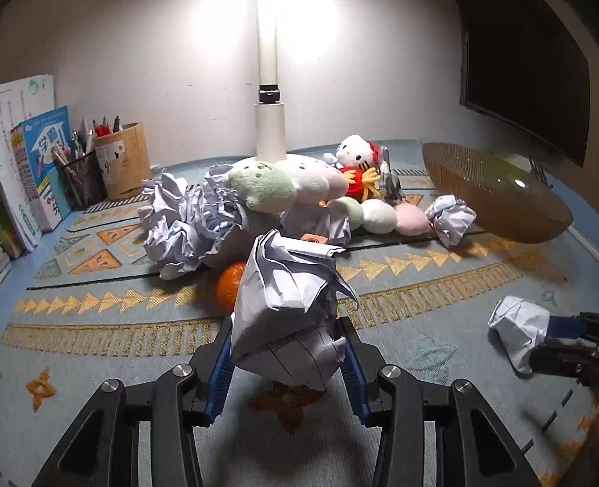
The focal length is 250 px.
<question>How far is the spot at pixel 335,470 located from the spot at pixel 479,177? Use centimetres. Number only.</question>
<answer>47.0</answer>
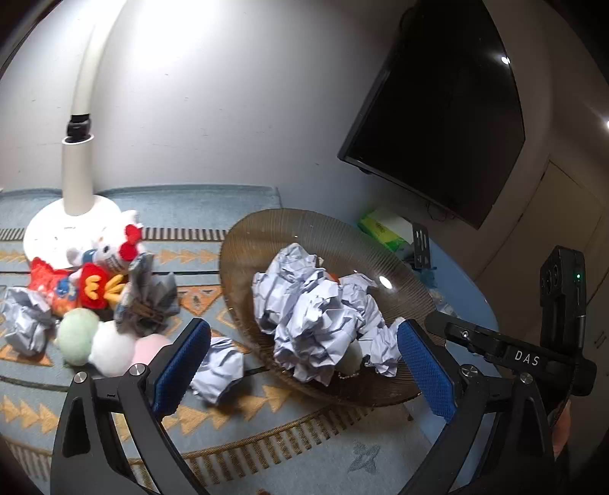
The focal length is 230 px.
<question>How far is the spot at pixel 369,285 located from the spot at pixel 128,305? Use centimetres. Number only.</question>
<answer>27.8</answer>
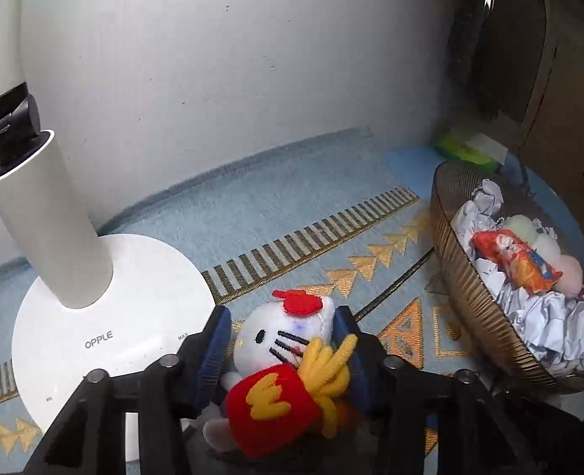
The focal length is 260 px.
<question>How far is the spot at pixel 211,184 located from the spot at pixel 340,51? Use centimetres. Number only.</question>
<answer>19.1</answer>
